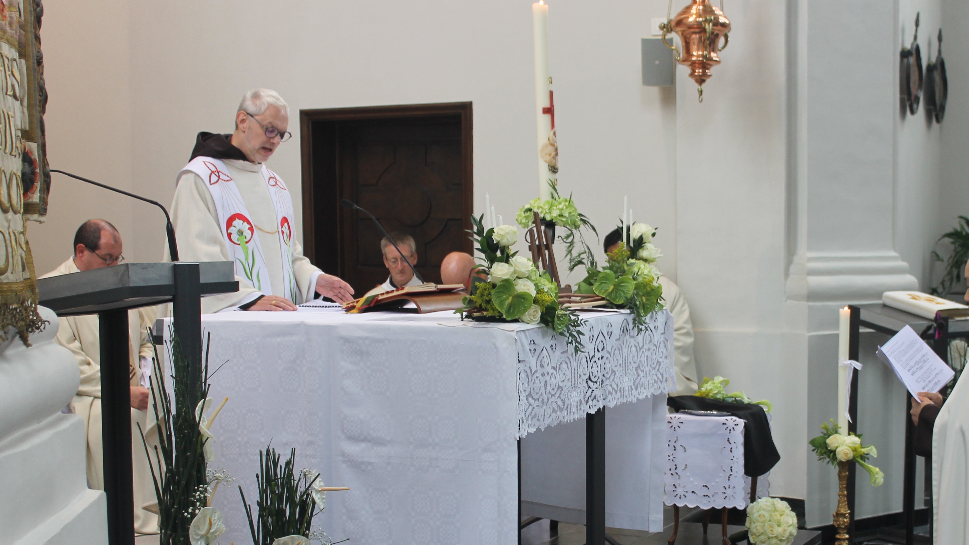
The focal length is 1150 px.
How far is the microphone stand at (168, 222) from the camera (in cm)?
356.4
